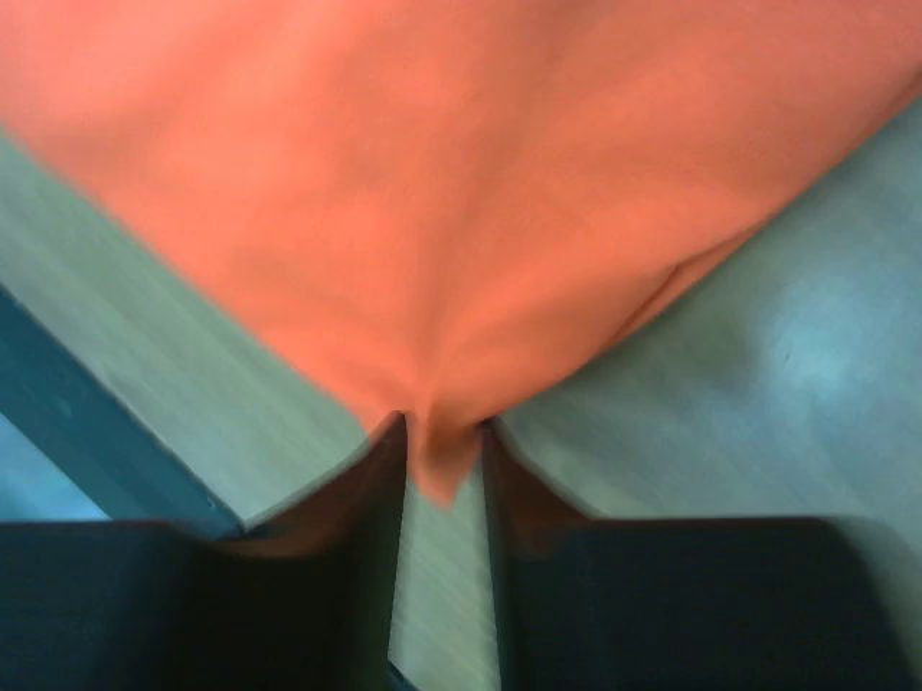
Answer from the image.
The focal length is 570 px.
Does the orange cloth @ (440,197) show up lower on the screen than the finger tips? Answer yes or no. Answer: No.
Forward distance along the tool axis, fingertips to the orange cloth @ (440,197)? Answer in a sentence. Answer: Along the tool axis, the orange cloth @ (440,197) sits beyond the tool tip by 32 mm.
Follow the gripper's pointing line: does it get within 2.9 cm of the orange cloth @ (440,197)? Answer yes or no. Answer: no
